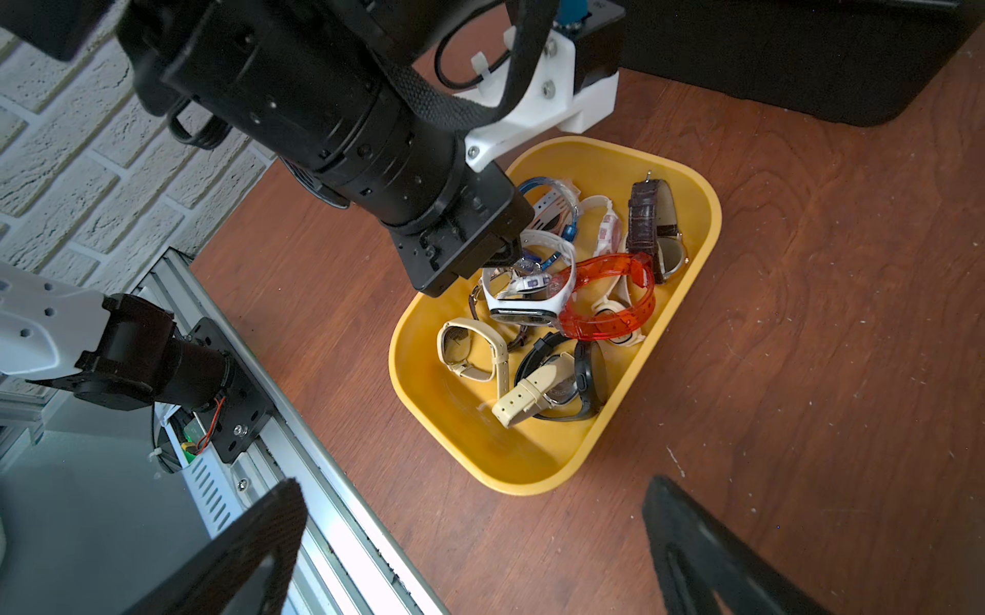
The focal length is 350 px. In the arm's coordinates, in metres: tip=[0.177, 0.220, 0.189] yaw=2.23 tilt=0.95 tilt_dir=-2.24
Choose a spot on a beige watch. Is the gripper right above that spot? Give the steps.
Beige watch: at (471, 345)
Spot straight below the gripper: (546, 491)
Error right in the picture ≈ -0.069 m
Error up in the picture ≈ 0.110 m
Picture right, in the arm's axes = (cos(yaw), sin(yaw)) = (cos(2.23), sin(2.23)) = (-0.612, 0.790)
Picture up, in the arm's axes = (-sin(yaw), cos(yaw)) = (-0.790, -0.612)
Move = error right × picture right + error up × picture up = -0.069 × (-0.612, 0.790) + 0.110 × (-0.790, -0.612) = (-0.045, -0.122) m
Goal = tip + move = (0.177, 0.220) + (-0.045, -0.122) = (0.132, 0.098) m
Length of the move = √((-0.045)² + (-0.122)²) = 0.130 m
Lined up (within 0.02 m)? 0.130 ≥ 0.02, so no
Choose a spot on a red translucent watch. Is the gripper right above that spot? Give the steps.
Red translucent watch: at (607, 300)
Spot straight below the gripper: (546, 491)
Error right in the picture ≈ 0.050 m
Error up in the picture ≈ 0.119 m
Picture right, in the arm's axes = (cos(yaw), sin(yaw)) = (cos(2.23), sin(2.23)) = (-0.612, 0.790)
Picture up, in the arm's axes = (-sin(yaw), cos(yaw)) = (-0.790, -0.612)
Move = error right × picture right + error up × picture up = 0.050 × (-0.612, 0.790) + 0.119 × (-0.790, -0.612) = (-0.125, -0.033) m
Goal = tip + move = (0.177, 0.220) + (-0.125, -0.033) = (0.052, 0.187) m
Length of the move = √((-0.125)² + (-0.033)²) = 0.129 m
Lined up (within 0.02 m)? 0.129 ≥ 0.02, so no
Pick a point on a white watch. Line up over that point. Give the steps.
White watch: at (525, 311)
Spot straight below the gripper: (546, 491)
Error right in the picture ≈ -0.010 m
Error up in the picture ≈ 0.114 m
Picture right, in the arm's axes = (cos(yaw), sin(yaw)) = (cos(2.23), sin(2.23)) = (-0.612, 0.790)
Picture up, in the arm's axes = (-sin(yaw), cos(yaw)) = (-0.790, -0.612)
Move = error right × picture right + error up × picture up = -0.010 × (-0.612, 0.790) + 0.114 × (-0.790, -0.612) = (-0.084, -0.078) m
Goal = tip + move = (0.177, 0.220) + (-0.084, -0.078) = (0.093, 0.142) m
Length of the move = √((-0.084)² + (-0.078)²) = 0.115 m
Already lined up (within 0.02 m)? 0.115 ≥ 0.02, so no
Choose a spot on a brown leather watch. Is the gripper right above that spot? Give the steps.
Brown leather watch: at (647, 224)
Spot straight below the gripper: (546, 491)
Error right in the picture ≈ 0.084 m
Error up in the picture ≈ 0.157 m
Picture right, in the arm's axes = (cos(yaw), sin(yaw)) = (cos(2.23), sin(2.23)) = (-0.612, 0.790)
Picture up, in the arm's axes = (-sin(yaw), cos(yaw)) = (-0.790, -0.612)
Move = error right × picture right + error up × picture up = 0.084 × (-0.612, 0.790) + 0.157 × (-0.790, -0.612) = (-0.175, -0.030) m
Goal = tip + move = (0.177, 0.220) + (-0.175, -0.030) = (0.002, 0.190) m
Length of the move = √((-0.175)² + (-0.030)²) = 0.178 m
Lined up (within 0.02 m)? 0.178 ≥ 0.02, so no
